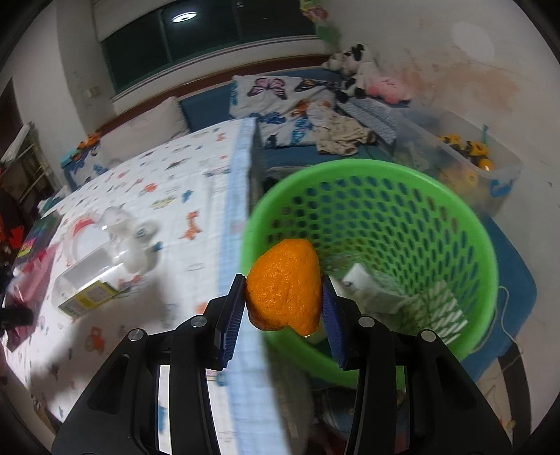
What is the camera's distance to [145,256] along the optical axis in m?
0.218

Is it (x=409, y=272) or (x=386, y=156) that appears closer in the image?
(x=409, y=272)

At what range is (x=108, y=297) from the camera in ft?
0.598

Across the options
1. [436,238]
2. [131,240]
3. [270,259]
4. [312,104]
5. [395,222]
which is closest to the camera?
[270,259]

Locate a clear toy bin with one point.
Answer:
(470,167)

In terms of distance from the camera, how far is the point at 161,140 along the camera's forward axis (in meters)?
1.007

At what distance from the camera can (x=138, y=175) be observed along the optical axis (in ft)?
1.352

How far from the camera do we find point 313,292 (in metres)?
0.101

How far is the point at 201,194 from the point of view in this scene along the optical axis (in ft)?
0.968

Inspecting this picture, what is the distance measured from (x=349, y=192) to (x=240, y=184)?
0.504ft

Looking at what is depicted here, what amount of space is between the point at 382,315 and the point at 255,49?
2001 millimetres

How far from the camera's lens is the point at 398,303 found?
30.3 centimetres

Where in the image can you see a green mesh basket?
[420, 196]

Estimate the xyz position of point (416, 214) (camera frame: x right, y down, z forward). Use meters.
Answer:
(0.192, -0.017, 0.265)

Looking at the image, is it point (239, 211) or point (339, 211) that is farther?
point (339, 211)

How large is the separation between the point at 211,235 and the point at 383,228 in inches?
10.05

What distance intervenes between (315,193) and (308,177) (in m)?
0.026

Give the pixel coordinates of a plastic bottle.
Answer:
[88, 298]

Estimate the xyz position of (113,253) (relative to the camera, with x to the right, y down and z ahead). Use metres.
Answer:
(-0.209, 0.035, 0.207)

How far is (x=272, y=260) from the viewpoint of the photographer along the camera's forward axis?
0.354 ft
